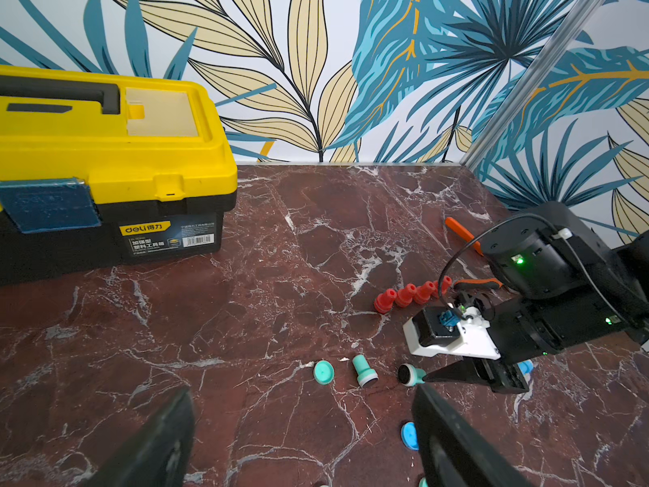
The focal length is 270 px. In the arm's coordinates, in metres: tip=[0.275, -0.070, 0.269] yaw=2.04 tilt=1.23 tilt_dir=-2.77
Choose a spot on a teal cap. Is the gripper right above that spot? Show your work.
Teal cap: at (324, 371)
Where the gripper would land: (235, 474)
Error right in the picture ≈ 0.099 m
Error up in the picture ≈ 0.101 m
Picture right, in the arm's axes = (cos(yaw), sin(yaw)) = (cos(2.04), sin(2.04)) = (-0.452, 0.892)
Picture up, in the arm's axes = (-sin(yaw), cos(yaw)) = (-0.892, -0.452)
Move = error right × picture right + error up × picture up = 0.099 × (-0.452, 0.892) + 0.101 × (-0.892, -0.452) = (-0.135, 0.043) m
New position = tip + move = (0.275, -0.070) + (-0.135, 0.043) = (0.140, -0.027) m
Length of the move = √((-0.135)² + 0.043²) = 0.142 m
Lined up (within 0.02 m)? 0.142 ≥ 0.02, so no
